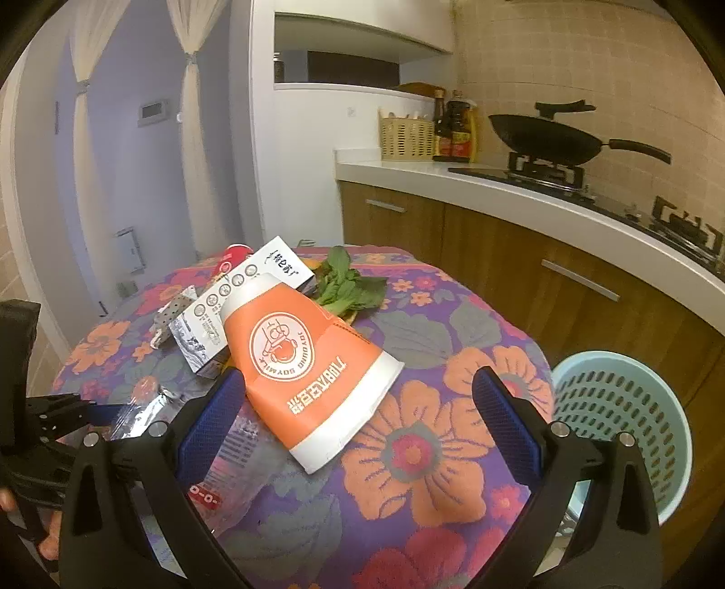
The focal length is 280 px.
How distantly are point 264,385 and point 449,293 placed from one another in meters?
0.239

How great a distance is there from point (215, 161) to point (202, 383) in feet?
3.001

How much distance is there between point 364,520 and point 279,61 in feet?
3.153

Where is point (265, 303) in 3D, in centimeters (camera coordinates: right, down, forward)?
(-6.0, 0.5, 16.8)

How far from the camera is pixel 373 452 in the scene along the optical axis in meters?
0.164

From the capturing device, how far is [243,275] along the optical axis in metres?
0.226

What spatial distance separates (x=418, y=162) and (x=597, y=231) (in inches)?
25.32

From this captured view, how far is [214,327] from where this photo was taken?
206mm

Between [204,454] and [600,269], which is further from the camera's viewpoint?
[600,269]

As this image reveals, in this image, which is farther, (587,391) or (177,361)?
(587,391)

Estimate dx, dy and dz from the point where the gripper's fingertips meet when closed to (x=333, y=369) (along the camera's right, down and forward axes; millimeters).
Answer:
(-19, 11, 45)

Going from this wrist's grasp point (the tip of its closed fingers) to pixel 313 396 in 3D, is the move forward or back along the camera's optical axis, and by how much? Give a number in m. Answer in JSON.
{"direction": "forward", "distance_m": 0.029}

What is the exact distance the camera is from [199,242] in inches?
35.85

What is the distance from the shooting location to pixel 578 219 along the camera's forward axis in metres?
0.297

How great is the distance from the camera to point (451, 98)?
82.2 cm

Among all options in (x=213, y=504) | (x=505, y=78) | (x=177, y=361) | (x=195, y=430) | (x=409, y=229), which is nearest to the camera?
(x=195, y=430)

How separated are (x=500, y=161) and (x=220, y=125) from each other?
1.048m

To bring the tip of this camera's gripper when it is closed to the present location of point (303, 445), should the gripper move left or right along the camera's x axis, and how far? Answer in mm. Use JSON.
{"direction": "left", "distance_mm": 34}

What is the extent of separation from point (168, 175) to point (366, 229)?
1.735 metres

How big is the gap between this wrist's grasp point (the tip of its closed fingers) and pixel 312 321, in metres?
0.072

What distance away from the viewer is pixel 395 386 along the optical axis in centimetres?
21.2

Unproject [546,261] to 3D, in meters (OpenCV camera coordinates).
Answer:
(0.294, -0.053, 0.372)

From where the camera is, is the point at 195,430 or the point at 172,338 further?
the point at 172,338

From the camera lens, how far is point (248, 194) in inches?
30.09

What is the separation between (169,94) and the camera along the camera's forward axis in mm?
1231

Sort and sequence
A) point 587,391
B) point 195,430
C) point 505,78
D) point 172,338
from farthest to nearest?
point 505,78
point 587,391
point 172,338
point 195,430

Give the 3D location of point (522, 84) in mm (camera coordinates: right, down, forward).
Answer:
(576, -754, 660)
